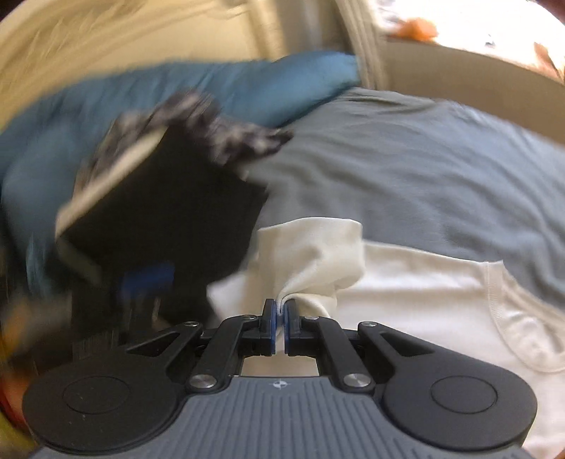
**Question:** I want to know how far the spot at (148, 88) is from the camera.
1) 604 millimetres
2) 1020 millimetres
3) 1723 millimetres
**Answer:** 1

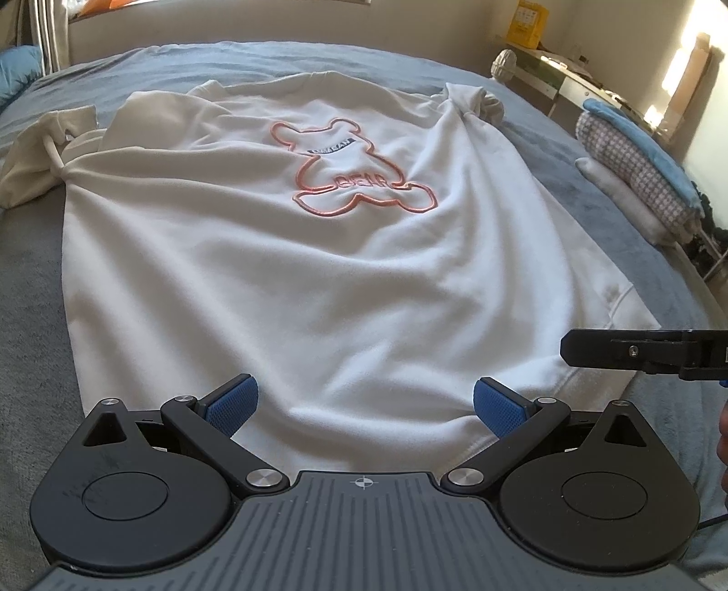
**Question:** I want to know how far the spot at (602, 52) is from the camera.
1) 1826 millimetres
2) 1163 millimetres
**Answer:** 2

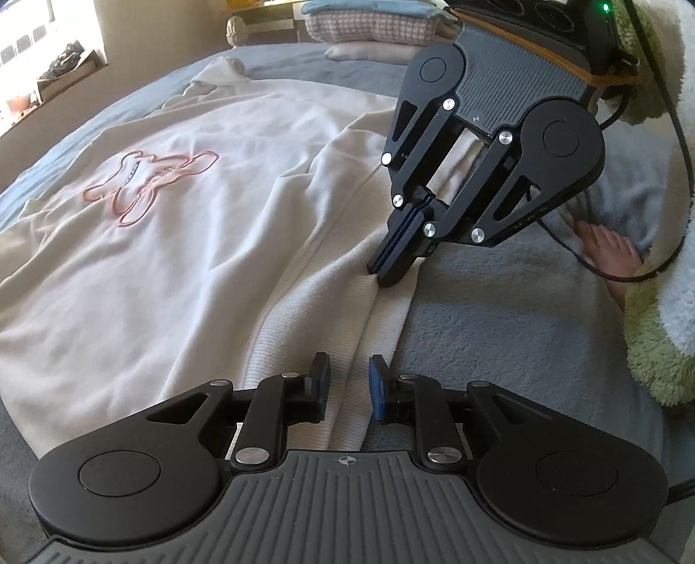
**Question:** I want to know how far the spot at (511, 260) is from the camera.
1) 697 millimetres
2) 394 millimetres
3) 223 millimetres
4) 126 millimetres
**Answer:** 3

